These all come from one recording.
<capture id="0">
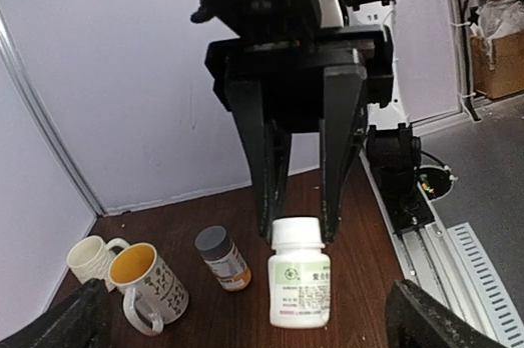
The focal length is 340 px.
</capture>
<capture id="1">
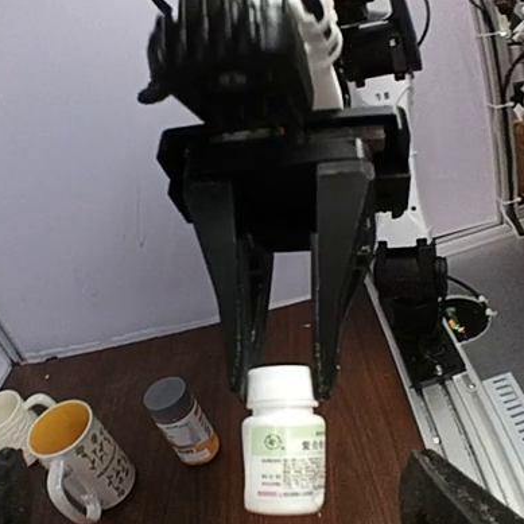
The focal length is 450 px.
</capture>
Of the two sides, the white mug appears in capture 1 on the left.
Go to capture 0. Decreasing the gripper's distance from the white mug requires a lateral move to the left.
